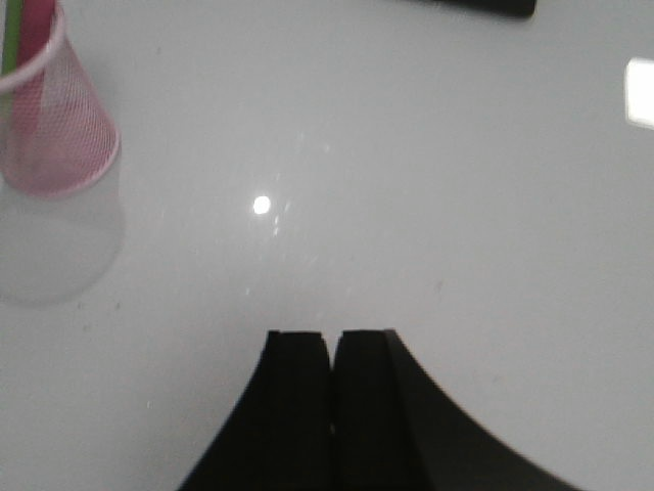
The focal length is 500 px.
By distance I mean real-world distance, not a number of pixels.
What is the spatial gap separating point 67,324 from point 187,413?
0.094m

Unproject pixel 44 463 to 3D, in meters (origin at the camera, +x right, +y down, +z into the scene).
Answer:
(-0.148, 0.122, 0.269)

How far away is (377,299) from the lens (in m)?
0.315

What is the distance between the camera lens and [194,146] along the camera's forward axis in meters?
0.374

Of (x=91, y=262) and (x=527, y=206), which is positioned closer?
(x=91, y=262)

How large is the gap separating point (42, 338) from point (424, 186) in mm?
263

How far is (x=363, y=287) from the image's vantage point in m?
0.319

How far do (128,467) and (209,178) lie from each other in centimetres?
18.8

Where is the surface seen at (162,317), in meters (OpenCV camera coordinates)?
(-0.098, 0.051, 0.309)

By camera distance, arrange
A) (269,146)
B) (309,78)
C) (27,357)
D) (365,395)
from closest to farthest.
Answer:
(365,395), (27,357), (269,146), (309,78)

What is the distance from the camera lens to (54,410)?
282mm

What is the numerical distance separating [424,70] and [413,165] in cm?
9.8

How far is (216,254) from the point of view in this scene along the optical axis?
0.330 metres

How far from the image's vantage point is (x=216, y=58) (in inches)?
16.50

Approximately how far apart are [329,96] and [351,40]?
0.066 meters

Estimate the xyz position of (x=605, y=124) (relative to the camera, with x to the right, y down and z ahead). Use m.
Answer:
(0.214, -0.083, 0.385)

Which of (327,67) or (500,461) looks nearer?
(500,461)

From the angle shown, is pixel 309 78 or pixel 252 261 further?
pixel 309 78

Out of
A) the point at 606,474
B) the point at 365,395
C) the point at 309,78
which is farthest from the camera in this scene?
the point at 309,78

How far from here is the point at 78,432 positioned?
0.908 ft

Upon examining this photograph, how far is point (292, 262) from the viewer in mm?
327

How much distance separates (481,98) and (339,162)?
0.128 metres

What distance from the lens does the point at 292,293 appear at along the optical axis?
1.040 feet
